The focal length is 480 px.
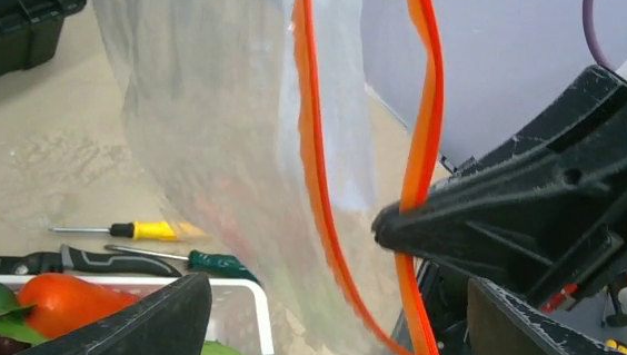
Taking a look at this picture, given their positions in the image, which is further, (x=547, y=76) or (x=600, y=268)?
(x=547, y=76)

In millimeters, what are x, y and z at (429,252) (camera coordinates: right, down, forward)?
(51, 32, 203)

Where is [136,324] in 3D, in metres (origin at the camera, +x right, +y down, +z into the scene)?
(-0.037, 0.031, 0.102)

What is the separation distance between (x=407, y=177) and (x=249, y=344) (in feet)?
0.896

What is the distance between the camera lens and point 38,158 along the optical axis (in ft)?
1.532

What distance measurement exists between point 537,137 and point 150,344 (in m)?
0.175

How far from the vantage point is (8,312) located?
277 millimetres

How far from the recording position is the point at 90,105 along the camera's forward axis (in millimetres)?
523

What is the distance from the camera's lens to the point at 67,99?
1.683ft

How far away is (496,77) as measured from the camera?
2.431 feet

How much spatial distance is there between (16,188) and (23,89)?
10.9 cm

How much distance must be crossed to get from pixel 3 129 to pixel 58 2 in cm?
12.9

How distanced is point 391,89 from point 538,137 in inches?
25.59

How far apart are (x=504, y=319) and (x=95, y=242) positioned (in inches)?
16.68

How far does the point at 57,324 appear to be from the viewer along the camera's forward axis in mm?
300

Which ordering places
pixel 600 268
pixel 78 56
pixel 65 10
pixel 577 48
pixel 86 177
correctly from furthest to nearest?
pixel 577 48 → pixel 78 56 → pixel 86 177 → pixel 65 10 → pixel 600 268

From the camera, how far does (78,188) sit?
471 mm

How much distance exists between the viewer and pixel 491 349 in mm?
113

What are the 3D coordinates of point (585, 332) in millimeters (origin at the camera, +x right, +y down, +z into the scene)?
(462, 262, 756)

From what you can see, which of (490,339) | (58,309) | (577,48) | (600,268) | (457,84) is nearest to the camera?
(490,339)

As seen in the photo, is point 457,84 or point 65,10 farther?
point 457,84

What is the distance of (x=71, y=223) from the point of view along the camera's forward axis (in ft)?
1.481

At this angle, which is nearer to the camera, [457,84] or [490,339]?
[490,339]
